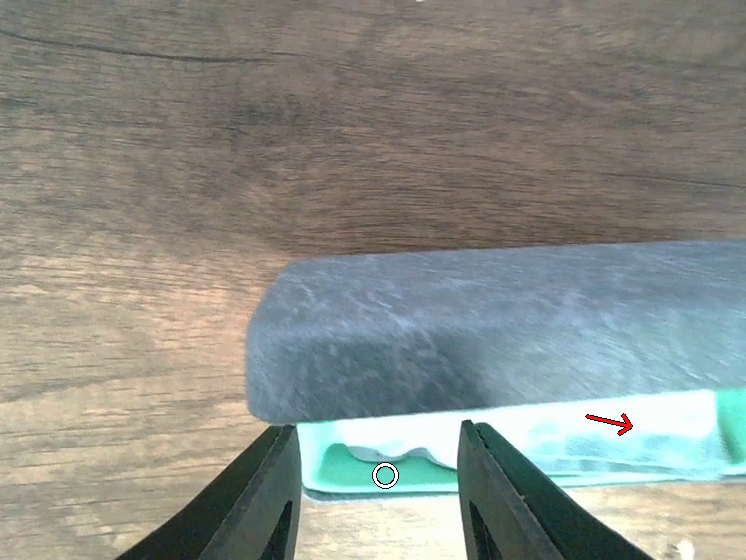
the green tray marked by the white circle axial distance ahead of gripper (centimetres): 4.2
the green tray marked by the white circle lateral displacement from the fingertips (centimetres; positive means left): -0.2
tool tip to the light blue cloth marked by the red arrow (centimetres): 11.1
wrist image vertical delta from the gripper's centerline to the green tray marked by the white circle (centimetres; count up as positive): -5.3
